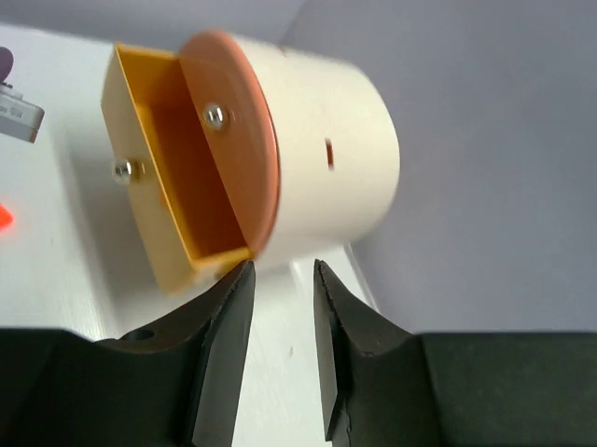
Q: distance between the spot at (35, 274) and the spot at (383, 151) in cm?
around 36.9 cm
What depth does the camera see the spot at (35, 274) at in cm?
around 36.4 cm
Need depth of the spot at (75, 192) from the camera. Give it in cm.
around 41.9 cm
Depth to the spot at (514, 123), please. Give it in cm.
around 42.7 cm
